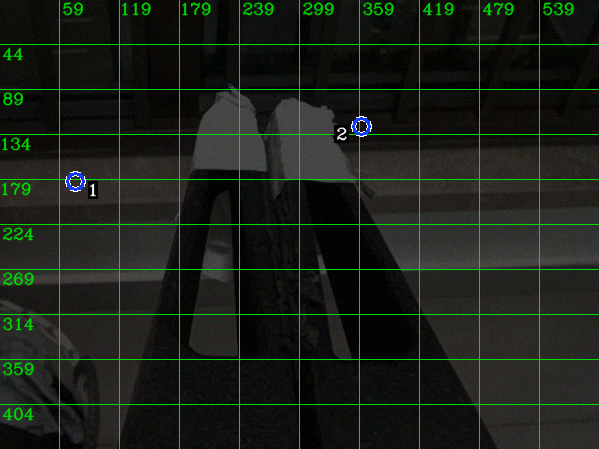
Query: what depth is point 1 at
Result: The z-distance from the camera to point 1 is 41.4 inches.
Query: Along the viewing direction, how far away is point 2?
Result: Looking through the camera, point 2 is about 43.5 inches away.
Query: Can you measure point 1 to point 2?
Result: Point 1 and point 2 are 16.4 inches apart.
